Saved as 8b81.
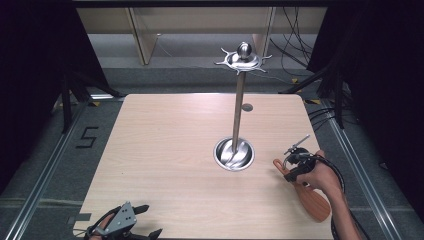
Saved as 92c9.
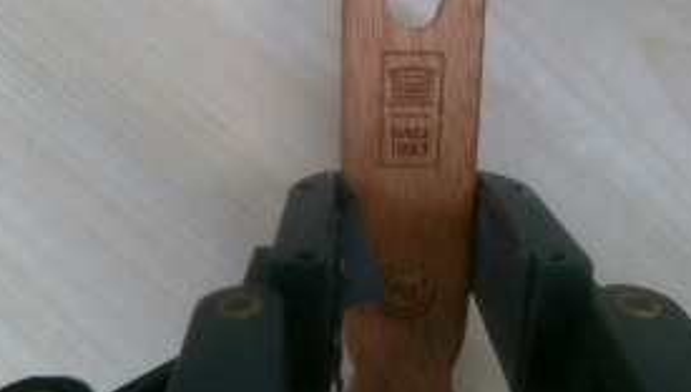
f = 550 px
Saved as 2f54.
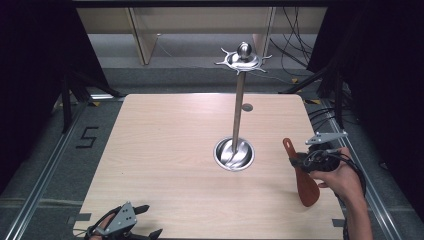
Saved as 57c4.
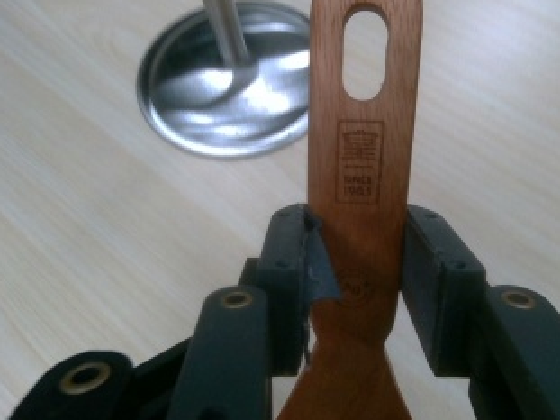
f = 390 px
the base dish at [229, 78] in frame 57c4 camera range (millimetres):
276
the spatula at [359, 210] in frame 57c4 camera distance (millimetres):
93
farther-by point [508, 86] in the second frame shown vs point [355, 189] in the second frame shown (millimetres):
46
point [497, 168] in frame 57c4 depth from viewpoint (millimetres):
238
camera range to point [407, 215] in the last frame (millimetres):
94
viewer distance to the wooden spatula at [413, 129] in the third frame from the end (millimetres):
92
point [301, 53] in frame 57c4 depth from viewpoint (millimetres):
278
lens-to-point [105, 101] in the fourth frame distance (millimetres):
289
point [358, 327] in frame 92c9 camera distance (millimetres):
97
